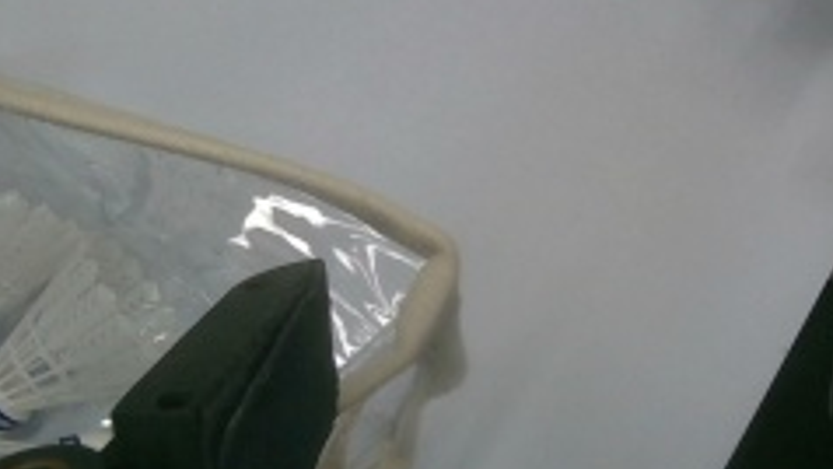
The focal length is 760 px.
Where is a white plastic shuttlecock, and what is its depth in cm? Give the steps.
Pixel: (85, 341)
Opposite edges: (19, 326), (94, 404)
Size in the image = √((94 - 19)² + (404 - 326)²) = 108 px
Real size ≈ 3.7 cm
Distance = focal length · real size / size in the image = 760 · 3.7 / 108 = 26.0 cm
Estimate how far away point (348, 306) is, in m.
0.337
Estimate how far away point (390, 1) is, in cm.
39.5
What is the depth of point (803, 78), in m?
0.471
